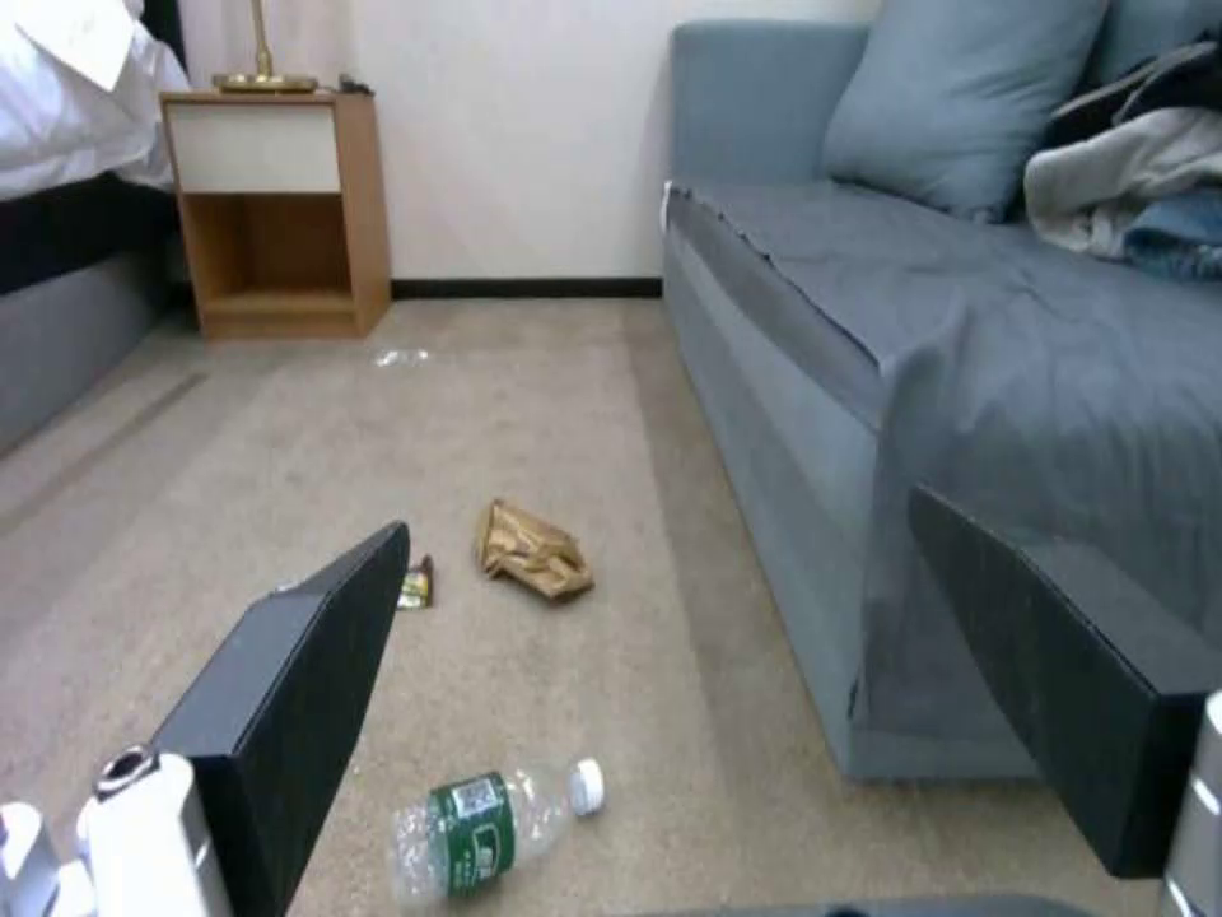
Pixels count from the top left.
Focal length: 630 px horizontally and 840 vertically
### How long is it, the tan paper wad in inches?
6.3 inches

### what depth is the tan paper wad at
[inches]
31.2 inches

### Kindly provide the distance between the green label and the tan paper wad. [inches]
13.3 inches

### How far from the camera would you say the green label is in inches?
18.7 inches

